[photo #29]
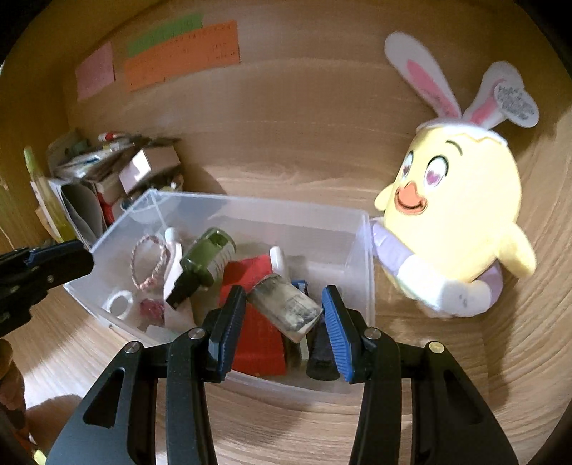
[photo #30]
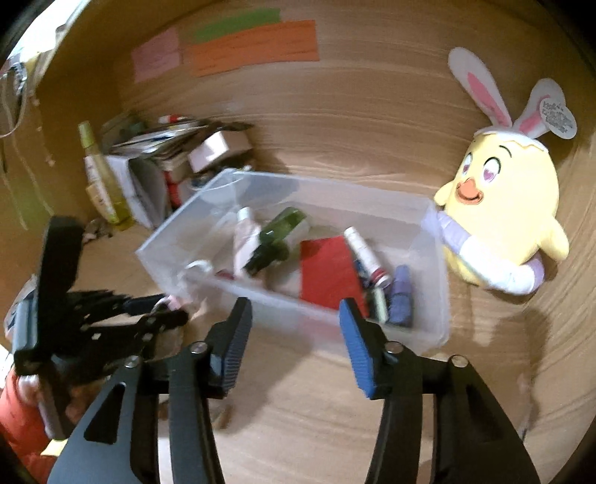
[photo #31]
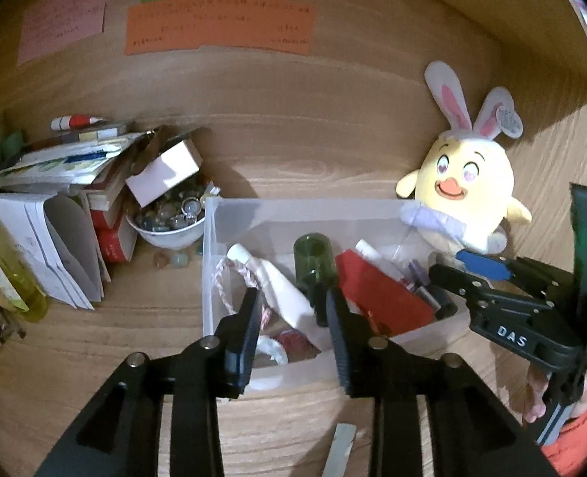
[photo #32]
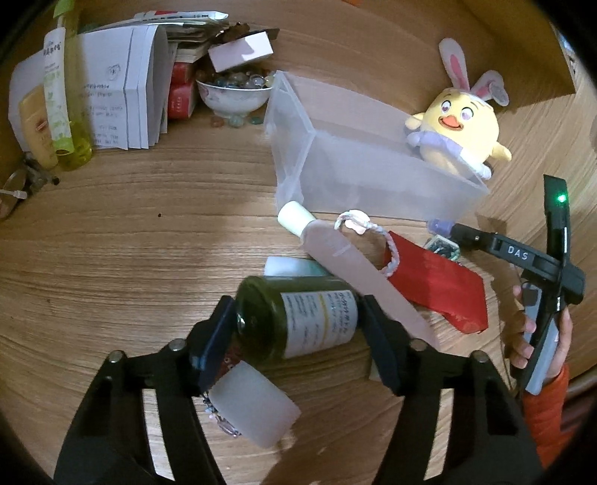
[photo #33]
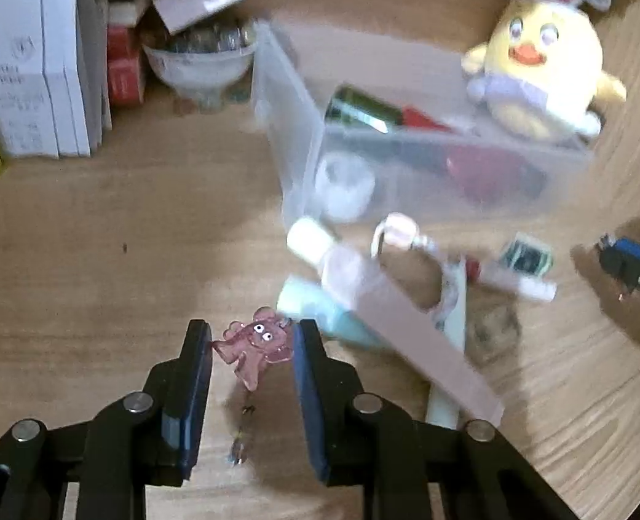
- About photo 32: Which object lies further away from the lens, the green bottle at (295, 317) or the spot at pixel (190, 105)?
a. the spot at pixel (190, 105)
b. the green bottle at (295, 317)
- a.
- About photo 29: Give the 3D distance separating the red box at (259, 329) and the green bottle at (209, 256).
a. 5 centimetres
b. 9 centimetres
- b.
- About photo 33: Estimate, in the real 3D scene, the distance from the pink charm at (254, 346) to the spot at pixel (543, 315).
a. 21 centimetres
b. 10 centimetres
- a.
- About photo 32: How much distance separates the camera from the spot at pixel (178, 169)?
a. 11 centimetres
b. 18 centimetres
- b.
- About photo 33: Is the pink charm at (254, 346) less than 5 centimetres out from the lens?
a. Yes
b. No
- b.
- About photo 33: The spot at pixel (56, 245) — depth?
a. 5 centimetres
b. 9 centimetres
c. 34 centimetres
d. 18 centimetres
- d.
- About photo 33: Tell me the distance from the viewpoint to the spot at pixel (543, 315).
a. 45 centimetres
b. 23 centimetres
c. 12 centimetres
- b.
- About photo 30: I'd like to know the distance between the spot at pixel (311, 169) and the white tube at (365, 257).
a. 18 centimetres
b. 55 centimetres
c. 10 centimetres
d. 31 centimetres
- a.
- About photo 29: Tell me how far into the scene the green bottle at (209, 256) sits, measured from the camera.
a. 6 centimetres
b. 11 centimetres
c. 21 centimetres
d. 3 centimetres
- c.
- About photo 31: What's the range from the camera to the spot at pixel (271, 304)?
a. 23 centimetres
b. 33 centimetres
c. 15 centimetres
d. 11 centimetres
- a.
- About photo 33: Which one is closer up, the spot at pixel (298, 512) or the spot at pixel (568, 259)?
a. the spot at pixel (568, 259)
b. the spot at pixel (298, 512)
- b.
